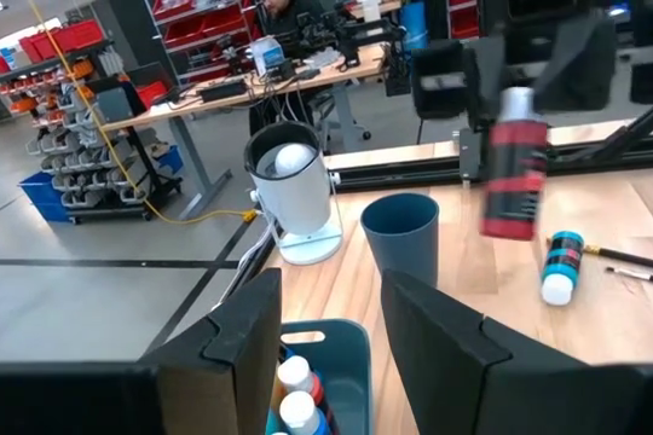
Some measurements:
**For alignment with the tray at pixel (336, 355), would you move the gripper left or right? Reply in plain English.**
To grasp the tray at pixel (336, 355), the jaws have to slide right.

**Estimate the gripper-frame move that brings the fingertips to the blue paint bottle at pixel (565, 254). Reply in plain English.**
In the gripper's frame, the offset from the fingertips to the blue paint bottle at pixel (565, 254) is 11.4 inches to the right, 5.1 inches down and 11.9 inches forward.

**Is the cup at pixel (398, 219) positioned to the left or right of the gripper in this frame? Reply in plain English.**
Relative to the end effector, the cup at pixel (398, 219) falls on the right.

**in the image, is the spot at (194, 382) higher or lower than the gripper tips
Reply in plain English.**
In the image, the spot at (194, 382) appears lower than the gripper tips.

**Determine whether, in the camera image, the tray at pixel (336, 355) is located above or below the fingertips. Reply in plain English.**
In the camera image, the tray at pixel (336, 355) is below the fingertips.

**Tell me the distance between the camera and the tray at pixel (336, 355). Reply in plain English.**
From the lens, the tray at pixel (336, 355) is about 15.6 inches away.

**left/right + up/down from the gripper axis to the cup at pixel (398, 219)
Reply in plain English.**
Aligning the claw with the cup at pixel (398, 219) in the tool frame takes 4.3 inches to the right and 4.1 inches down.

